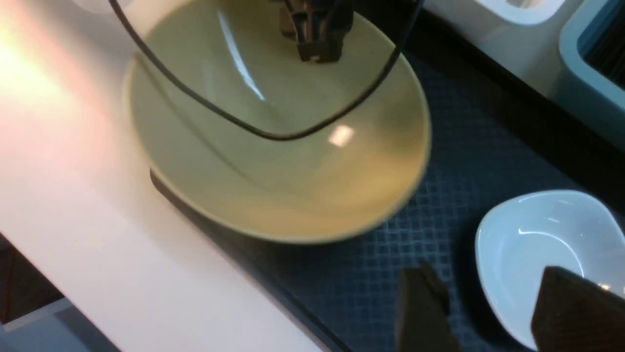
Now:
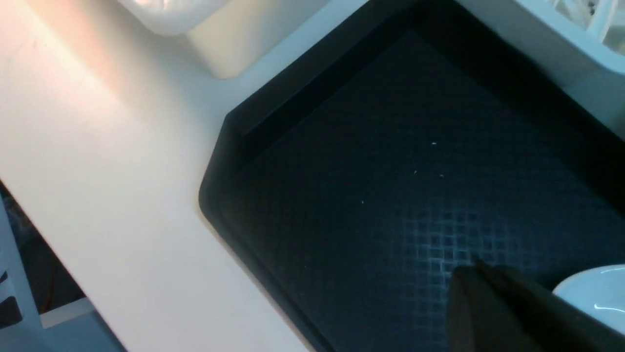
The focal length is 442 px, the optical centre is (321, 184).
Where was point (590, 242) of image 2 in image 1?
[511, 178]
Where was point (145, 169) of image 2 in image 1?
[94, 153]
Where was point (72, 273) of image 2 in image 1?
[31, 260]
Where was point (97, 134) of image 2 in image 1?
[41, 124]
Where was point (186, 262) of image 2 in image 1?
[145, 237]
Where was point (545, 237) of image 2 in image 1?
[472, 178]
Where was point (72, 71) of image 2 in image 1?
[9, 65]
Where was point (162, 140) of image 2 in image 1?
[108, 124]
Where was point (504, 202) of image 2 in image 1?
[434, 150]
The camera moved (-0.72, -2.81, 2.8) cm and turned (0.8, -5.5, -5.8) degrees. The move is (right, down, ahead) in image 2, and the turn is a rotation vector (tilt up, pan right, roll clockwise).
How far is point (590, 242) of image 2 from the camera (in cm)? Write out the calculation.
Same point in image 1: (511, 178)
Lens distortion: small
Without the rotation = (511, 178) rotated by (-0.8, 5.5, 5.8) degrees = (563, 206)
Shift in y = 206 - 242 = -36 px
Pixels from centre = 206 - 184 = 22 px
Depth = (focal length × move down - pixels from centre × move ahead) / shift = (442 × (-2.81) - 22 × 2.8) / (-36) = (-1242.02 - 61.6) / (-36) = -1303.62 / (-36) = 36.2 cm
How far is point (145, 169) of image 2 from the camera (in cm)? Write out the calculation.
Same point in image 1: (94, 153)
Lens distortion: small
Without the rotation = (94, 153) rotated by (-0.8, 5.5, 5.8) degrees = (149, 141)
Shift in y = 141 - 169 = -28 px
Pixels from centre = 141 - 184 = -43 px
Depth = (focal length × move down - pixels from centre × move ahead) / shift = (442 × (-2.81) - (-43) × 2.8) / (-28) = (-1242.02 - (-120.4)) / (-28) = -1121.62 / (-28) = 40.1 cm
